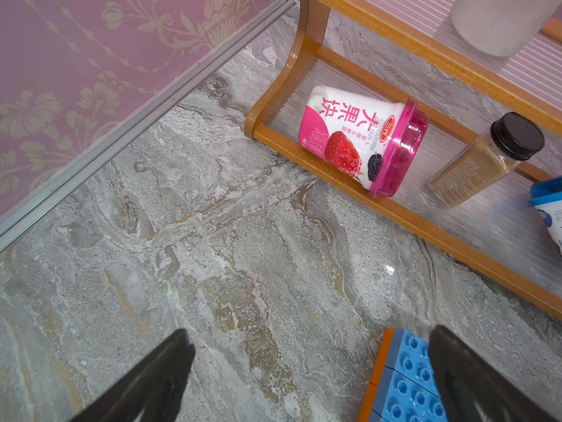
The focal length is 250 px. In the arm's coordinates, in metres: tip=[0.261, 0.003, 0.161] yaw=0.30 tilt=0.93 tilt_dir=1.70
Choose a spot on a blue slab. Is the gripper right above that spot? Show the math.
Blue slab: at (405, 401)
Spot straight below the gripper: (275, 330)
Error right in the picture ≈ 0.101 m
Error up in the picture ≈ -0.047 m
Picture right, in the arm's axes = (cos(yaw), sin(yaw)) = (cos(0.30), sin(0.30)) = (0.955, 0.296)
Picture up, in the arm's axes = (-sin(yaw), cos(yaw)) = (-0.296, 0.955)
Move = error right × picture right + error up × picture up = 0.101 × (0.955, 0.296) + (-0.047) × (-0.296, 0.955) = (0.110, -0.015) m
New position = tip + move = (0.261, 0.003) + (0.110, -0.015) = (0.371, -0.012) m
Distance to move = √(0.110² + (-0.015)²) = 0.111 m
Lined up (within 0.02 m)? 0.111 ≥ 0.02, so no
